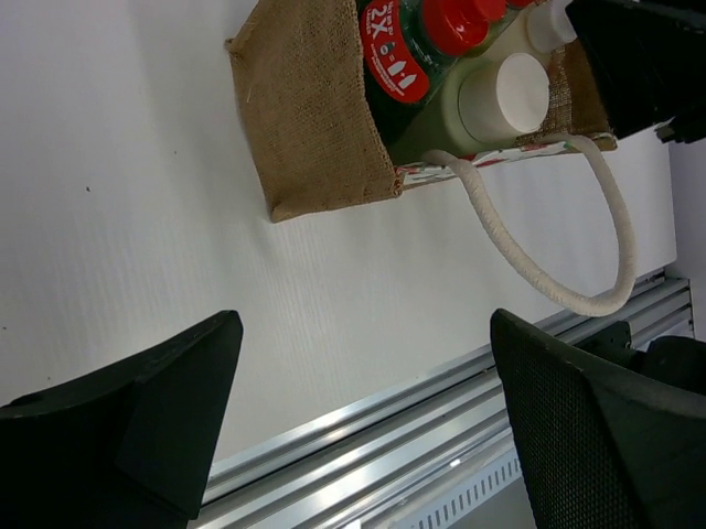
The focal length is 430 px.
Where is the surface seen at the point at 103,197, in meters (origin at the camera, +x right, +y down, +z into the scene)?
(-0.167, -0.044, 0.279)

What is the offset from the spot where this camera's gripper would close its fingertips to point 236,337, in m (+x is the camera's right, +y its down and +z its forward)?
(-0.042, 0.006, -0.003)

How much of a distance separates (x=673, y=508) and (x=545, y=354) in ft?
0.139

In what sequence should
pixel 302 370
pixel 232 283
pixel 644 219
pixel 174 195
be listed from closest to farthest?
pixel 174 195
pixel 232 283
pixel 302 370
pixel 644 219

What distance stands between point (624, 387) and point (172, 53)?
33.1 centimetres

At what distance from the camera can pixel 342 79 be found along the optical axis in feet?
0.698

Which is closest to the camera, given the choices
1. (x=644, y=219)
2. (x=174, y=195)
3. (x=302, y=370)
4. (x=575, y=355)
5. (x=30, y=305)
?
(x=575, y=355)

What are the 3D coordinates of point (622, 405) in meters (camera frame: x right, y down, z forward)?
(0.044, 0.024, 0.072)

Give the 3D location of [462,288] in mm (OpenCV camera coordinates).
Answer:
(108, 24, 448)

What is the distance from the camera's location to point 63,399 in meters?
0.074

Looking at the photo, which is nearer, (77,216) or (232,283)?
(77,216)

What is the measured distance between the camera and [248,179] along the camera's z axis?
329 millimetres

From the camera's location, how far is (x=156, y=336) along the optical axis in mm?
298

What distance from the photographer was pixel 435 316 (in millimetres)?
429

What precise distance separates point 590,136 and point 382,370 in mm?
257

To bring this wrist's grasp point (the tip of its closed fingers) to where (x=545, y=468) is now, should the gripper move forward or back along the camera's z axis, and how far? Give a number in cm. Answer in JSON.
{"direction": "back", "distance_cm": 4.6}

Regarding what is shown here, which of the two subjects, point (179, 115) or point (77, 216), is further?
point (179, 115)

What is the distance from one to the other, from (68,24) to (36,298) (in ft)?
0.565

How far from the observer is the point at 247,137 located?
324 mm

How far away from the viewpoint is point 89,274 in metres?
0.276

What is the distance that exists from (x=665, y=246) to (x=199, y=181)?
2.309 feet

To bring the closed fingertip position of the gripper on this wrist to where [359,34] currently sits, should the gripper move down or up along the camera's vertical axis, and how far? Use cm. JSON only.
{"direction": "up", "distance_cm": 12.6}

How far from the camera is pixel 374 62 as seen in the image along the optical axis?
20.3 cm

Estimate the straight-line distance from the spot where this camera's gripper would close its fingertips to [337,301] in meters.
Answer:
0.224

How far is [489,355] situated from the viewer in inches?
18.76

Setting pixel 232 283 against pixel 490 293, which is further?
pixel 490 293

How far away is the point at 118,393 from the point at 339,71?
0.185 m
